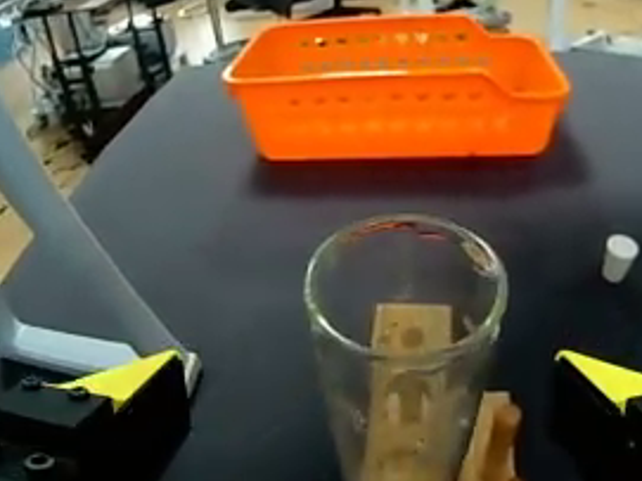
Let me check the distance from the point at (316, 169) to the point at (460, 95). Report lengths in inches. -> 6in.
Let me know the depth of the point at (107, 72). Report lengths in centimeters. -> 225cm.
